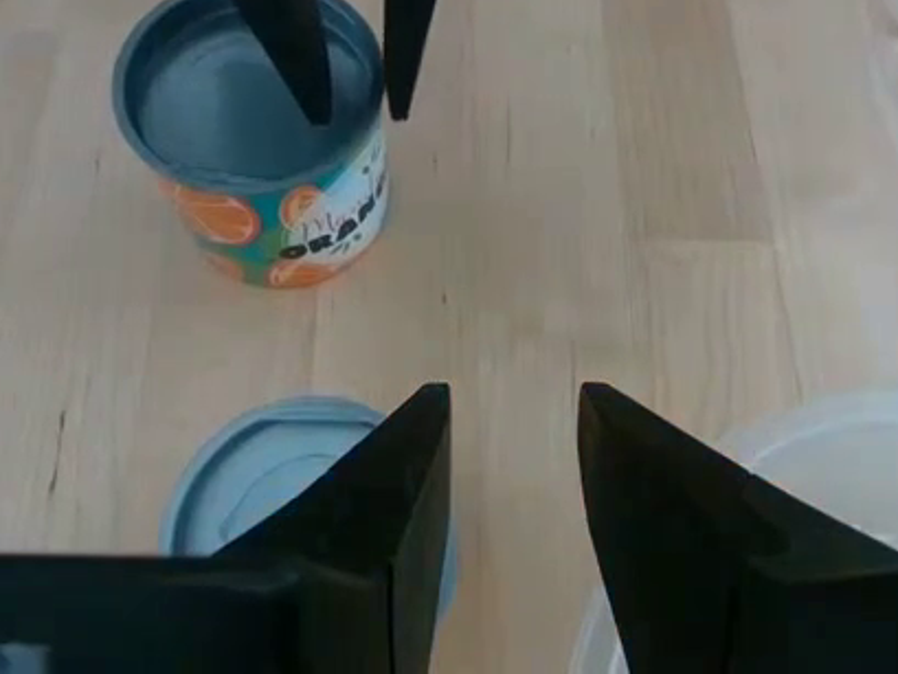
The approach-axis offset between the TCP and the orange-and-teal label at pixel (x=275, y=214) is 7 centimetres.
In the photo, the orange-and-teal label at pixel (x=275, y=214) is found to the left of the gripper.
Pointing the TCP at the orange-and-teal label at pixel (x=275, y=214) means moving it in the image up.
